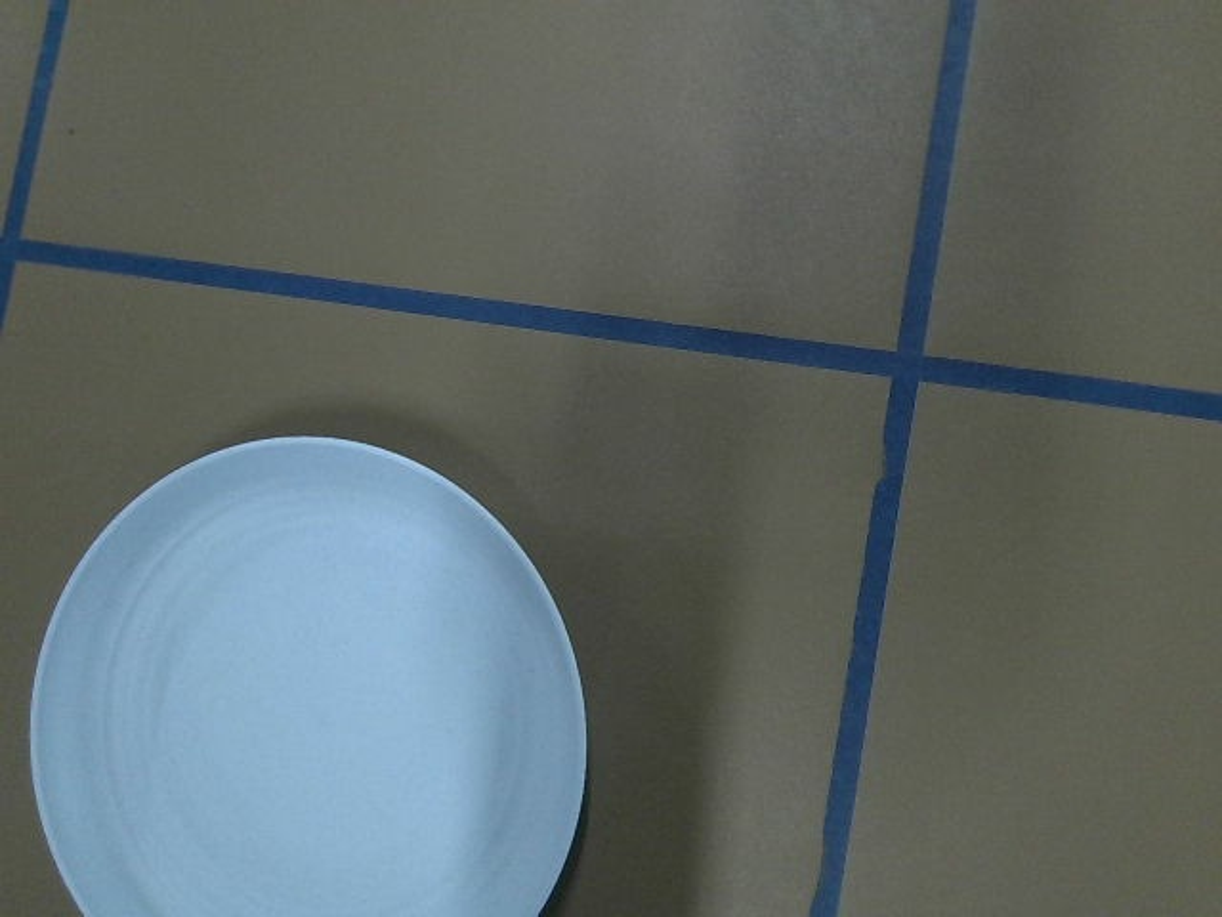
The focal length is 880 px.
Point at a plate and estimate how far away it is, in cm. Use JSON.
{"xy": [308, 688], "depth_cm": 36.6}
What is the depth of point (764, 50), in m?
0.362
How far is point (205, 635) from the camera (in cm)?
37.1
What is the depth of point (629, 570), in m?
0.358
